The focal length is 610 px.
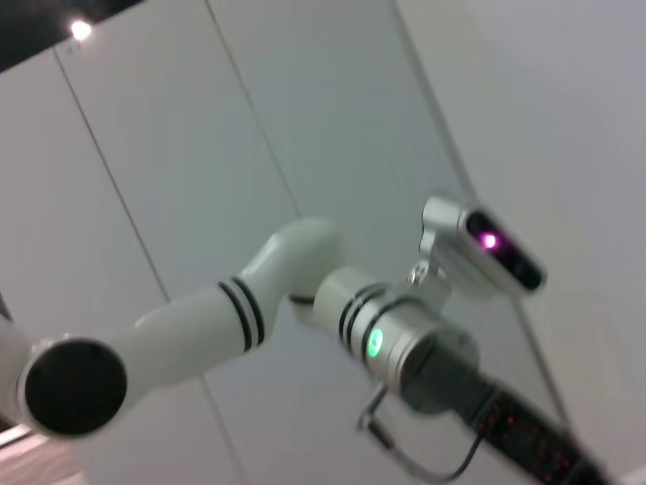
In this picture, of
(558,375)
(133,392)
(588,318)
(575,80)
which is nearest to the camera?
(133,392)

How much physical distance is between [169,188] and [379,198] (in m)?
0.460

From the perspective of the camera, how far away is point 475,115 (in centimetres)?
103.9

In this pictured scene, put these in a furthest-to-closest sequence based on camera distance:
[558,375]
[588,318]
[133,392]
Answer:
[558,375]
[588,318]
[133,392]

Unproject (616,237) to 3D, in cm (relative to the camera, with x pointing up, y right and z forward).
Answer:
(0.8, 34.5, 74.4)

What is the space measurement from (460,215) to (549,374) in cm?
97.5

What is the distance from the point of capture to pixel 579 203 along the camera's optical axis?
800 millimetres

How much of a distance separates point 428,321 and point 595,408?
0.806 meters

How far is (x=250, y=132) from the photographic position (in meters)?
1.312

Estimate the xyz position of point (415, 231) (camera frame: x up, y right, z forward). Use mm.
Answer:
(26, 181, 1291)

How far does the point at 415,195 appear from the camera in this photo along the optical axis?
4.211ft

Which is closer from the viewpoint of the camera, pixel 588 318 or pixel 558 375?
pixel 588 318

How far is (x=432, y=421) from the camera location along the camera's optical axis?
1.332m

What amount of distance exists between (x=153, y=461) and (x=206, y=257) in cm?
48.3

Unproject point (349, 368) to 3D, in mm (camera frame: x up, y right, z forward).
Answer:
(-272, 44, 1342)

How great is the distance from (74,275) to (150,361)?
1.055m

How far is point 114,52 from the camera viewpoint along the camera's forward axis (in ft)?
4.359

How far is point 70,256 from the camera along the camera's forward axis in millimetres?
1380

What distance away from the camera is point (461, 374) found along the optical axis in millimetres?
338

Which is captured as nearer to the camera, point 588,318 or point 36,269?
point 588,318

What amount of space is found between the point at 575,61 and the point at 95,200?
1053mm

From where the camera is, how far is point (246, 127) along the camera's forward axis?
1.312 metres

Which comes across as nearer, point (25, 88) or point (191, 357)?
point (191, 357)
